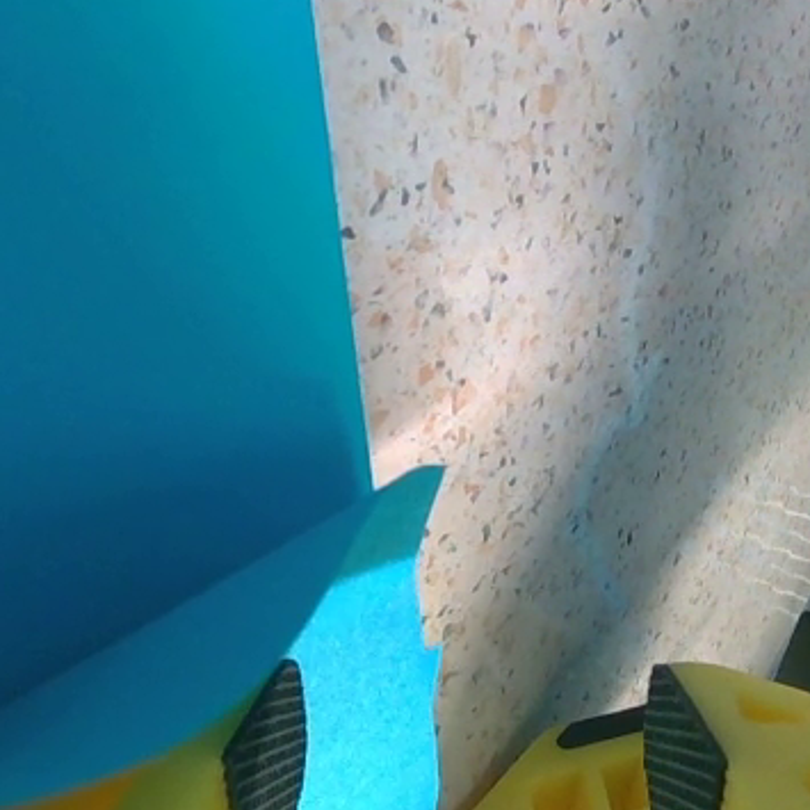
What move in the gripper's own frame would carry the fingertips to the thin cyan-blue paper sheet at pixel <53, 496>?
Left 3.3 cm, then up 3.2 cm, then back 1.0 cm
